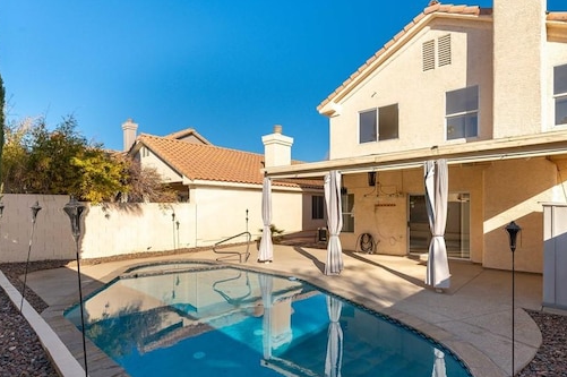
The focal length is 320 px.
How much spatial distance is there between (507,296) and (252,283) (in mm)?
6864

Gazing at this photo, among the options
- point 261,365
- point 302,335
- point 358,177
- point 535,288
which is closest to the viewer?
point 261,365

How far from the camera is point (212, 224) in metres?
16.5

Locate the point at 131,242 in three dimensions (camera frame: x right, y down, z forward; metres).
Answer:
(-6.72, 2.43, 13.86)

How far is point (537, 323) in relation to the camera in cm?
593

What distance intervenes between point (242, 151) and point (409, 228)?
14292 mm

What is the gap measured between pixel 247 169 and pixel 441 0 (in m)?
13.0

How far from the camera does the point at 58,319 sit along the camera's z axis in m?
6.02

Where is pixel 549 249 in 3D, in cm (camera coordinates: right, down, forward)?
(554, 129, 658)

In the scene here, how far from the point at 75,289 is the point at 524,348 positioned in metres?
9.89

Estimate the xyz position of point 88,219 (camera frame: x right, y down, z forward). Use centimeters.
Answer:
(-784, 125, 1263)

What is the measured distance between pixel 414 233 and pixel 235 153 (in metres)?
13.7

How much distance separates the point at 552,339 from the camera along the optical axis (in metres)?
5.22

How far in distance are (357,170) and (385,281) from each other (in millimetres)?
3524

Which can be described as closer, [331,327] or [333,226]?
[331,327]

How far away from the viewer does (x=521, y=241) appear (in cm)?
997

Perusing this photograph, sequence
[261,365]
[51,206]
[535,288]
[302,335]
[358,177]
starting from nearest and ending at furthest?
[261,365], [302,335], [535,288], [51,206], [358,177]

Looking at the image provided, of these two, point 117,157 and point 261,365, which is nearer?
point 261,365

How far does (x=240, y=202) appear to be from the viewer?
58.8 feet

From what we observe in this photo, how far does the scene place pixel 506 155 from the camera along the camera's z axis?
24.7 ft

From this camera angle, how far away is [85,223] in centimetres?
1255

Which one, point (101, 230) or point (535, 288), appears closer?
point (535, 288)

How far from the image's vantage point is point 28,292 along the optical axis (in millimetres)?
7709
